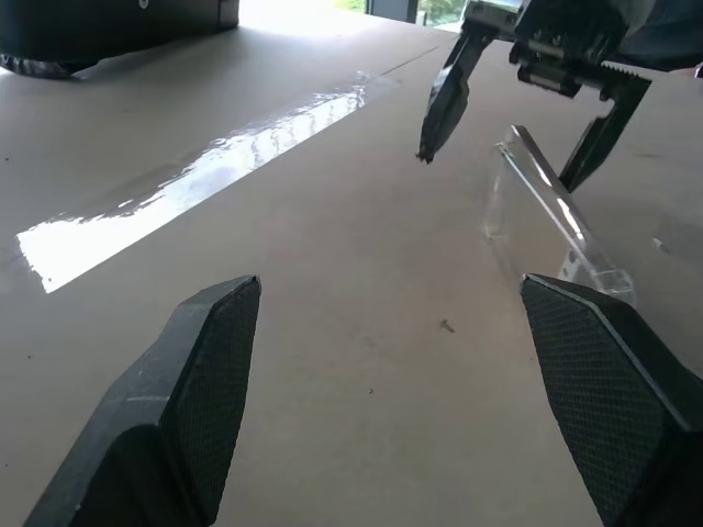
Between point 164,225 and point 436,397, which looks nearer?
point 436,397

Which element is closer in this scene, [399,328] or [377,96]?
[399,328]

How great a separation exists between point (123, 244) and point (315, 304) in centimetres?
11.4

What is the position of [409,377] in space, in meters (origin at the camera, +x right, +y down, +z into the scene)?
(0.024, 0.047, 0.181)

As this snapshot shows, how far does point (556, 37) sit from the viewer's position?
21.8 cm

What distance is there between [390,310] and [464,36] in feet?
0.51

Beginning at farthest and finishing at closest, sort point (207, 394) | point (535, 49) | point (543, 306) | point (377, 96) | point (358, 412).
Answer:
1. point (377, 96)
2. point (535, 49)
3. point (358, 412)
4. point (543, 306)
5. point (207, 394)

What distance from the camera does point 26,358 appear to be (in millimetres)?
174

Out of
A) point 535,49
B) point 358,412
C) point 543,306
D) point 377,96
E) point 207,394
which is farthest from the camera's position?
point 377,96

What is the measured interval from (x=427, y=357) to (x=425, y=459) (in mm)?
47

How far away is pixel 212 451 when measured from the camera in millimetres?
69

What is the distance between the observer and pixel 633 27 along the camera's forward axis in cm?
20.4

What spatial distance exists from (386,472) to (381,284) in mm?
96

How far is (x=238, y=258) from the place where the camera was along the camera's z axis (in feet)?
0.75

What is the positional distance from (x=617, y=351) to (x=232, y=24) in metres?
0.65

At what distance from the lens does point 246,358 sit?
93 mm

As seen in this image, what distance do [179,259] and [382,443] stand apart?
140mm

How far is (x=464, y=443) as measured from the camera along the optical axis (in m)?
0.16

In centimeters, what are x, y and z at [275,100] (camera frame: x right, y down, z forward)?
(-7.1, -15.4, 40.3)

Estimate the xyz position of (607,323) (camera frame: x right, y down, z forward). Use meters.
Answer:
(0.042, 0.010, 0.070)

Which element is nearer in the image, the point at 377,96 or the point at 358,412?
the point at 358,412

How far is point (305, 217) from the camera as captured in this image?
26.3 centimetres

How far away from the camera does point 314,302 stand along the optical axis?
210 millimetres
